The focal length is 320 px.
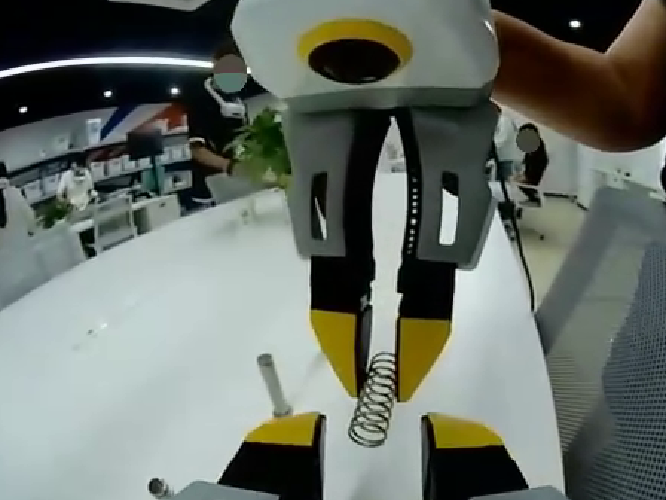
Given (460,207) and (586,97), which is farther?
(586,97)

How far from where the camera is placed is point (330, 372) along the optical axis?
0.878 feet

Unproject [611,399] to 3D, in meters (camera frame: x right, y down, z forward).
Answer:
(0.207, 0.112, 0.146)

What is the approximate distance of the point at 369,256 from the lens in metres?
0.13

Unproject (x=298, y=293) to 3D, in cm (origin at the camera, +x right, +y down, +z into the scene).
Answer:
(-4.9, 6.0, 43.3)

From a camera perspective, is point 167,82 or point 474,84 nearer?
point 474,84

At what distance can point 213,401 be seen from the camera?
0.796ft

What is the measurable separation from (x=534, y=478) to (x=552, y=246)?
3.37m

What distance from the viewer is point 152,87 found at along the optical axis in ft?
12.39

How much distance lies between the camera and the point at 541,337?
0.29 metres

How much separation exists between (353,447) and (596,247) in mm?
293

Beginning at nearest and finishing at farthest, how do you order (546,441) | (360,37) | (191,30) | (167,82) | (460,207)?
(360,37)
(460,207)
(546,441)
(191,30)
(167,82)

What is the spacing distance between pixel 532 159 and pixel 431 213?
4.00m

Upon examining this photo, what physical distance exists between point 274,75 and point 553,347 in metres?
0.34

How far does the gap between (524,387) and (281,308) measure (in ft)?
0.97

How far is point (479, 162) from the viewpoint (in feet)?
0.34

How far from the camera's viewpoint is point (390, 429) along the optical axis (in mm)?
196

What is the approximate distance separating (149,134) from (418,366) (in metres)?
4.39

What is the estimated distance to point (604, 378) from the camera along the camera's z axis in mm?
167

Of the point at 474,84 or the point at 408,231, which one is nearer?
the point at 474,84

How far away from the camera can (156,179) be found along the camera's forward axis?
3.67 metres

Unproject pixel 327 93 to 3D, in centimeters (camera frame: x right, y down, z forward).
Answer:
(-0.3, -5.3, 9.8)

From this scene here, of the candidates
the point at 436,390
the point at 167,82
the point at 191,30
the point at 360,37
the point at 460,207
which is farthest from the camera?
the point at 167,82
